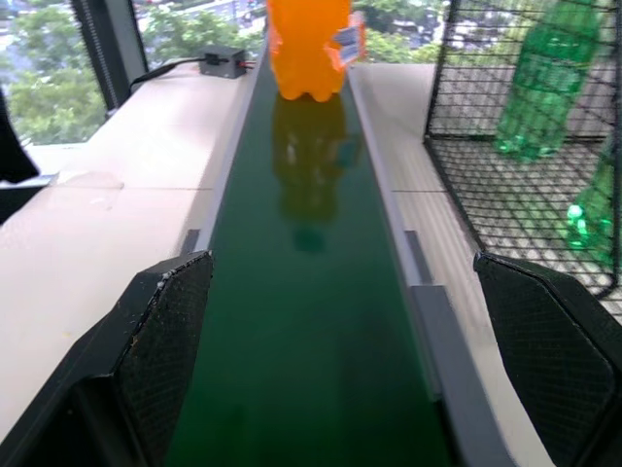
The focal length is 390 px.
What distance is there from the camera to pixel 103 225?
0.963 ft

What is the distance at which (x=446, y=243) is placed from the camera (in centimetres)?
27.4

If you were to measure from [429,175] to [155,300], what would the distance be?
0.32 m

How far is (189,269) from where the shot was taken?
0.08 meters

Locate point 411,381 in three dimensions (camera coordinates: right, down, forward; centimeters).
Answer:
(3.2, 4.7, 12.3)

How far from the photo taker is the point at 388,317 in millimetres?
142

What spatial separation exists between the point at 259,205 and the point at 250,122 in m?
0.10

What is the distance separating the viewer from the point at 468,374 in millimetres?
123

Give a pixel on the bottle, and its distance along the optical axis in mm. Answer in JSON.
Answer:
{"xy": [306, 49], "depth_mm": 296}

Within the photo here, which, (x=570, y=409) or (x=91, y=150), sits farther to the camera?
(x=91, y=150)

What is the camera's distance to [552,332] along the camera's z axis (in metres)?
0.07

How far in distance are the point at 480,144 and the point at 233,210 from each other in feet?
1.01

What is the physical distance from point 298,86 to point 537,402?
285 mm

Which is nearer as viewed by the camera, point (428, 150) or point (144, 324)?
point (144, 324)

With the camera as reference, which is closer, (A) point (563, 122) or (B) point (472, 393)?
(B) point (472, 393)

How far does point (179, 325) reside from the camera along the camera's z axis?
76mm

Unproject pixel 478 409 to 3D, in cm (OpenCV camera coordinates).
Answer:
(5.0, 5.2, 11.4)

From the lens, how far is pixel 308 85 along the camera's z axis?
0.31m
